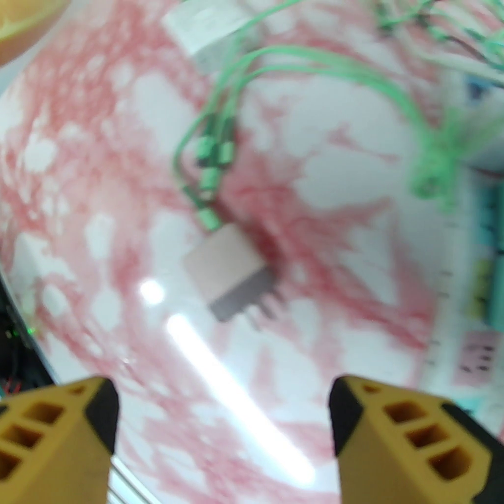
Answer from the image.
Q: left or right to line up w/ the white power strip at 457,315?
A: Looks like right.
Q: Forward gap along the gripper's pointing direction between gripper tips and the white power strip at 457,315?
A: Approx. 5.0 cm.
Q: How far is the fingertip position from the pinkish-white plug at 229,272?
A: 9.7 cm from the fingertips.
